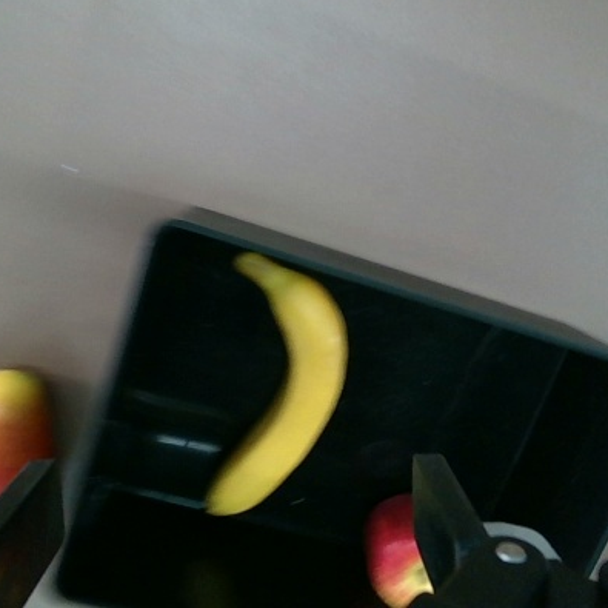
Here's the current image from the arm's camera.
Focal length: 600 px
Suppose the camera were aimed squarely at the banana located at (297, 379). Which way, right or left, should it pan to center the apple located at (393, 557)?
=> right
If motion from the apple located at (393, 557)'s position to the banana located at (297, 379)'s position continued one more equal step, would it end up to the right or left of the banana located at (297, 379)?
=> left
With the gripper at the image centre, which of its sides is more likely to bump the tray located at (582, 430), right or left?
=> right
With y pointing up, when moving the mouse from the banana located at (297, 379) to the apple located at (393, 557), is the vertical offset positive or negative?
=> negative
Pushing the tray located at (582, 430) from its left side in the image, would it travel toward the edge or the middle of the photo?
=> the edge
